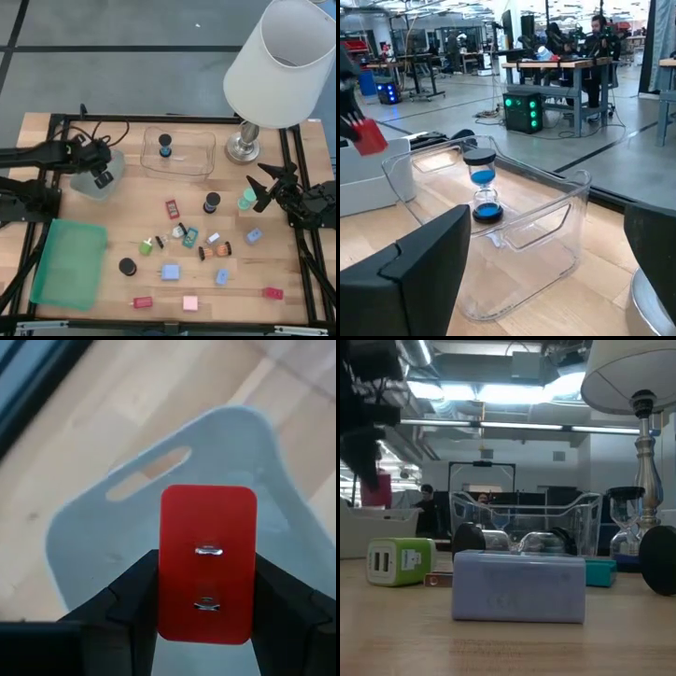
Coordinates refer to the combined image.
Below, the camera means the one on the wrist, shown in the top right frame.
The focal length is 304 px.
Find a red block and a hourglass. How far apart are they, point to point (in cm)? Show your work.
Red block: pixel (370, 137), depth ≈ 49.6 cm
Hourglass: pixel (482, 182), depth ≈ 42.4 cm
Gap across the image ≈ 20.6 cm
Depth gap = 49.6 - 42.4 = 7.2 cm
Straight-line distance = sqrt(gap across the image^2 + depth gap^2) = sqrt(20.6^2 + 7.2^2) = 21.8 cm
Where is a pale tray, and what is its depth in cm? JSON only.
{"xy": [343, 187], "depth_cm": 48.4}
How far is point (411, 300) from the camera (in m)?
0.062
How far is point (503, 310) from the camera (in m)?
0.297
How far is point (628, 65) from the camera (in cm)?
551.2
